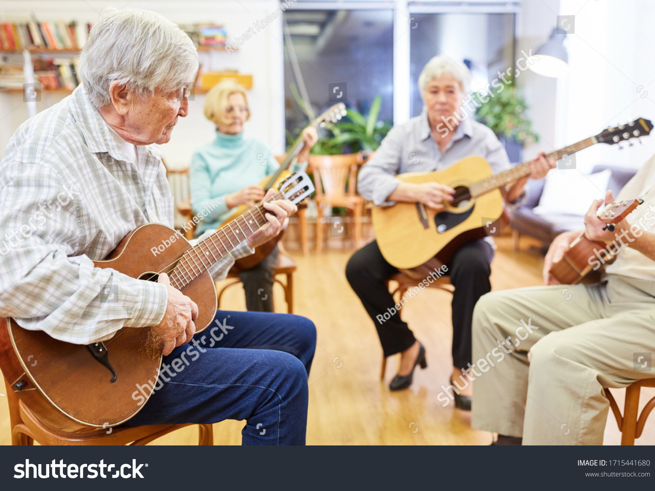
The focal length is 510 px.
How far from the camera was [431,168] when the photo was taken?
229 centimetres

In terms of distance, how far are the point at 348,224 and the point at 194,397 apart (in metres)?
4.29

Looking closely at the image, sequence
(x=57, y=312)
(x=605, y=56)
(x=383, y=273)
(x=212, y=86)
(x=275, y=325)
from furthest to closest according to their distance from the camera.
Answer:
(x=212, y=86)
(x=605, y=56)
(x=383, y=273)
(x=275, y=325)
(x=57, y=312)

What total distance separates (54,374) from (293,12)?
5449 mm

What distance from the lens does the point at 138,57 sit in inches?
41.1

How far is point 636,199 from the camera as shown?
1.31m

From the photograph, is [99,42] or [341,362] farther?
[341,362]

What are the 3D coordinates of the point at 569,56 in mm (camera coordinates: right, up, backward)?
(2123, 1654, -4476)

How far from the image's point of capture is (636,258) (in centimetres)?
145

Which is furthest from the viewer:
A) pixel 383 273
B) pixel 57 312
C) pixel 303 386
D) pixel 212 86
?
pixel 212 86

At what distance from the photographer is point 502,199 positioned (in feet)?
6.67

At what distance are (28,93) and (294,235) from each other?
290 cm

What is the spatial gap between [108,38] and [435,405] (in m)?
1.73

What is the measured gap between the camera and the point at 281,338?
140 centimetres

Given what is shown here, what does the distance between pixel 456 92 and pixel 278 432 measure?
5.50ft

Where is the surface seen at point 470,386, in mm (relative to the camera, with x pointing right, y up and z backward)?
(591, -586, -2121)

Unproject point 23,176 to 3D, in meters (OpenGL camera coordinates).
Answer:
(-0.56, 0.13, -0.94)

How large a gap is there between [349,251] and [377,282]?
2912 millimetres

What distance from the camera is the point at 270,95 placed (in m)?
5.58

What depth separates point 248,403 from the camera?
1114 mm

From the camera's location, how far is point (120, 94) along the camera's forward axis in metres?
1.09

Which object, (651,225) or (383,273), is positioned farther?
(383,273)

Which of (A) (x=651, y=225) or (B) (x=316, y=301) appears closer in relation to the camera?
(A) (x=651, y=225)
